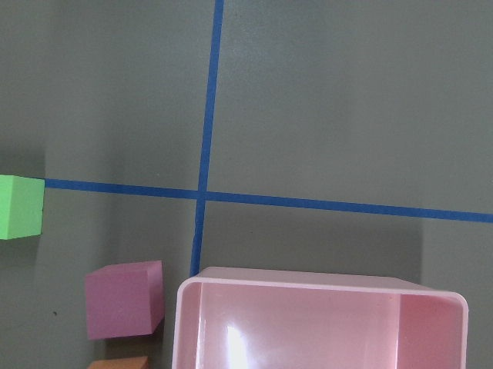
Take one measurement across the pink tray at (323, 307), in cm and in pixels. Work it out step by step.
Real size ≈ 24.9 cm
Opposite edges: (176, 317), (467, 317)
Size in pixels = 467 − 176 = 291 px
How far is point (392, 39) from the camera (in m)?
0.420
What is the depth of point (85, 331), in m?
0.393
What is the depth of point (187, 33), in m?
0.411
